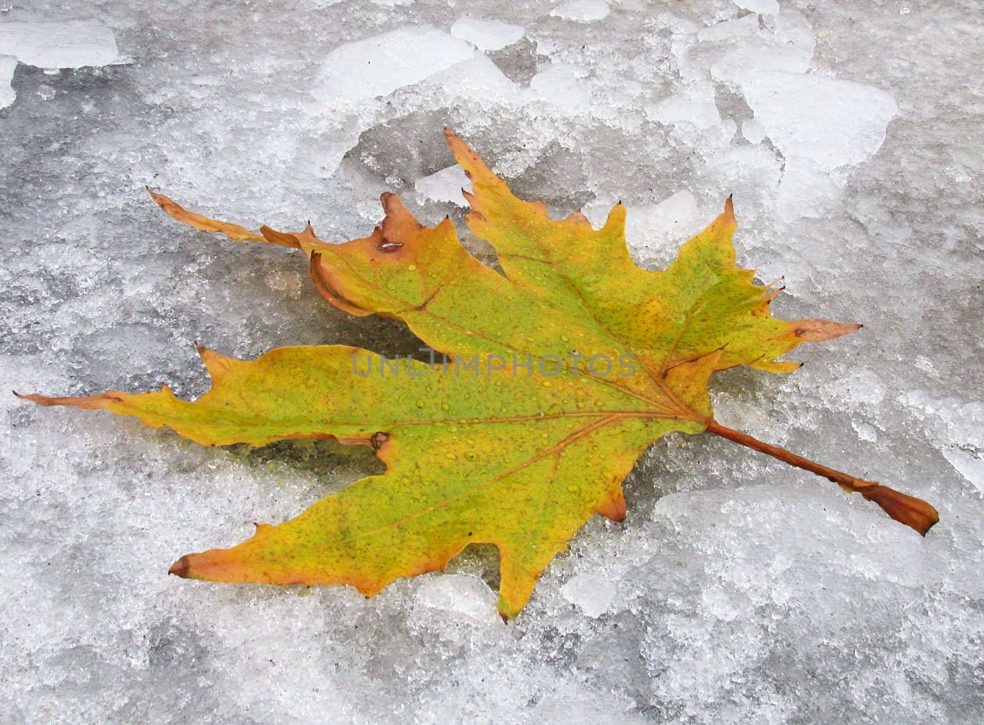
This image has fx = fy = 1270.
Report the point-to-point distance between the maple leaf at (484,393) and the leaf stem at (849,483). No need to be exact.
About 3 inches apart.
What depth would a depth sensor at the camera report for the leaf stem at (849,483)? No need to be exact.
The leaf stem at (849,483) sits about 11 inches away.
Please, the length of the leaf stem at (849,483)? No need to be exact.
Best guess, 2 inches.
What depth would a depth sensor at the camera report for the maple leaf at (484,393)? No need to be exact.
I'd say 11 inches.
